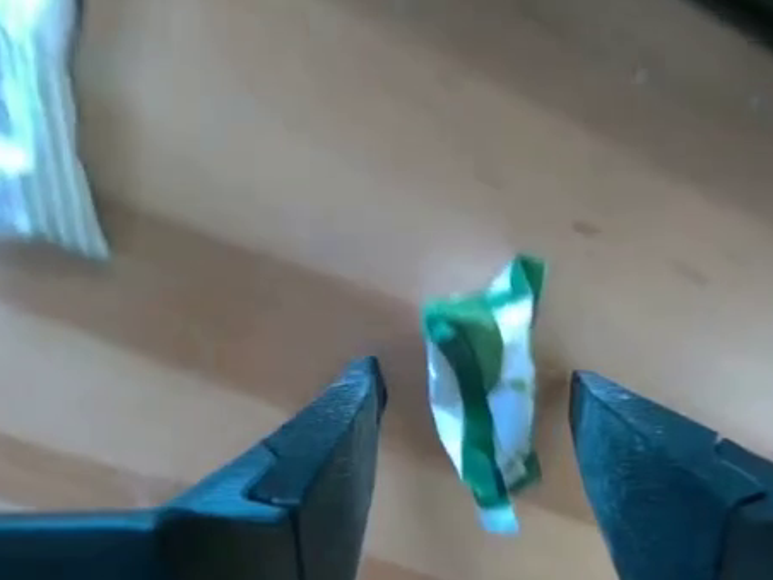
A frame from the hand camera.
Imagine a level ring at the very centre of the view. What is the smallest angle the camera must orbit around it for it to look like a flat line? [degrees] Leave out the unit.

69

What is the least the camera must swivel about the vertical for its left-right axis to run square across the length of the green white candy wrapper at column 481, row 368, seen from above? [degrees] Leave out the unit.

3

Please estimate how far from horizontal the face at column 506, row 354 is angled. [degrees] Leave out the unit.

14

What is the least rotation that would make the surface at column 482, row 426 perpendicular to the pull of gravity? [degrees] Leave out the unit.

9

